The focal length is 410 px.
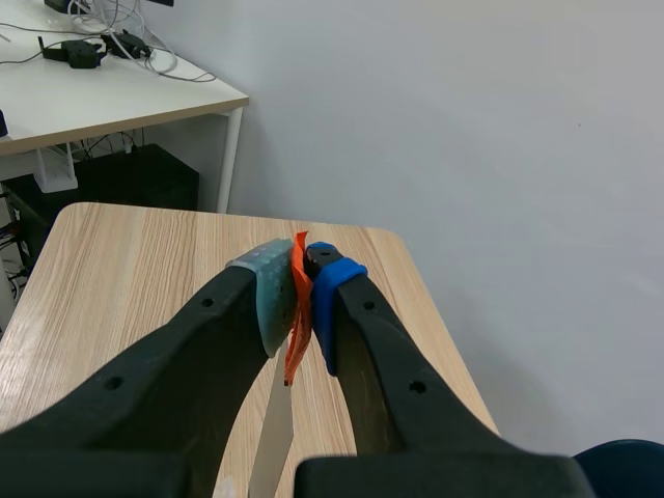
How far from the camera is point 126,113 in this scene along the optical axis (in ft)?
3.272

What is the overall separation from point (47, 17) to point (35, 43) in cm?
26.1

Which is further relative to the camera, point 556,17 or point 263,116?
point 263,116

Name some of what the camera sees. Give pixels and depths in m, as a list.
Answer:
- white desk [115,99]: 1.044 m

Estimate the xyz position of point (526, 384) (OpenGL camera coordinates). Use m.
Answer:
(0.487, -0.357, -1.044)

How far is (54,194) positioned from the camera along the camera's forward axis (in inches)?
43.24

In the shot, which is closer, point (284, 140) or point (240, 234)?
point (240, 234)

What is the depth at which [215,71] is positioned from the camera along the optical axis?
1327 millimetres

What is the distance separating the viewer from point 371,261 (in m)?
0.770

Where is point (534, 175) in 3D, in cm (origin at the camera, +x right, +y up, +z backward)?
(41.8, 15.2, -85.9)

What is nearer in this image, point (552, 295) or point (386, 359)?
point (386, 359)

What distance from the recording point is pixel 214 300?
8.8cm

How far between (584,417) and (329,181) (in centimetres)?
90.6

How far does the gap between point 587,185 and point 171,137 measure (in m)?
1.357

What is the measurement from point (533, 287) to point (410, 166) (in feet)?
1.359

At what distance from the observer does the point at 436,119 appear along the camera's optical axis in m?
0.943

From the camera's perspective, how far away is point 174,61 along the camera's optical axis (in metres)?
1.335

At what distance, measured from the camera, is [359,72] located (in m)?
1.014
